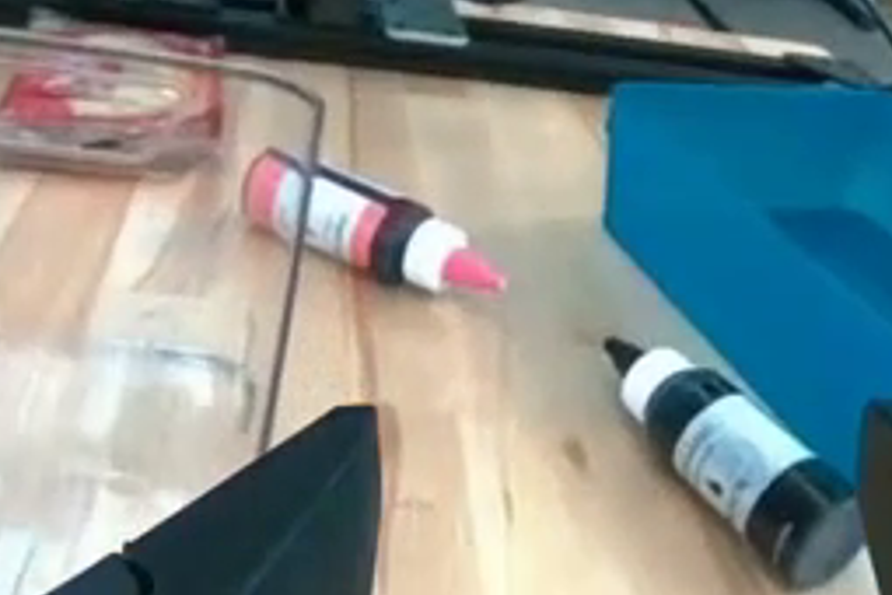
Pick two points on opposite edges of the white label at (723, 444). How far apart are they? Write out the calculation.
True size ≈ 3.4 cm
Edges: (693, 417), (769, 486)
Apparent size = √((769 − 693)² + (486 − 417)²) = 103 px
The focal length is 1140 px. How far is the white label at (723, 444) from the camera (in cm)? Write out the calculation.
Distance = focal length × true size / apparent size = 1140 × 3.4 / 103 = 37.6 cm
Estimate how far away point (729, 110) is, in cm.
57.7
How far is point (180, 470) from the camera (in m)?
0.353
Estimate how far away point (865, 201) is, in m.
0.631
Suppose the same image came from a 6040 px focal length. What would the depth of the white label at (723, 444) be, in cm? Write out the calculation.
Distance = focal length × true size / apparent size = 6040 × 3.4 / 103 = 199.4 cm
